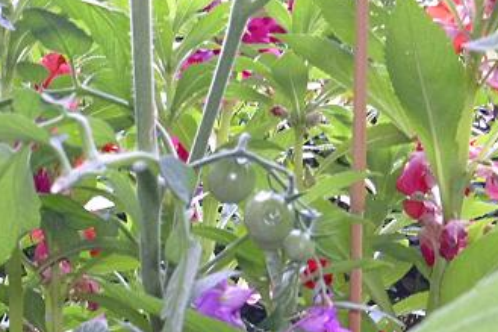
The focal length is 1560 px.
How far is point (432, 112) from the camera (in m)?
1.08
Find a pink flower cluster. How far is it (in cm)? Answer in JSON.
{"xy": [432, 206], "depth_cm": 115.7}
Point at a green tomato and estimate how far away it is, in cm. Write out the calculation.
Location: (268, 219)
Endpoints: (265, 191), (273, 249)
Size in the image = sqrt((273 - 265)^2 + (249 - 191)^2) = 59 px
True size: about 3.0 cm
Depth = focal length * true size / size in the image = 1560 * 3.0 / 59 = 79.3 cm
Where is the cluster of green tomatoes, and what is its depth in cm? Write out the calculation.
Location: (259, 208)
Endpoints: (212, 162), (309, 258)
Size in the image = sqrt((309 - 212)^2 + (258 - 162)^2) = 136 px
True size: about 7.1 cm
Depth = focal length * true size / size in the image = 1560 * 7.1 / 136 = 81.4 cm
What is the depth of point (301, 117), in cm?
123.9
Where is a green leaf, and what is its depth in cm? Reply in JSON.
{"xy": [429, 84], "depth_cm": 107.6}
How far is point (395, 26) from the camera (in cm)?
107.0
